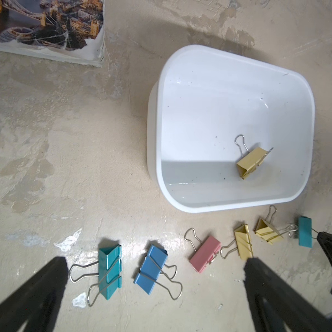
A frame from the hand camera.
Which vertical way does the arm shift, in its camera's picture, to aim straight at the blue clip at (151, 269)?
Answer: down
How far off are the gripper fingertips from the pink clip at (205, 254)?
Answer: 202 mm
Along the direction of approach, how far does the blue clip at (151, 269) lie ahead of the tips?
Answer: 93 mm
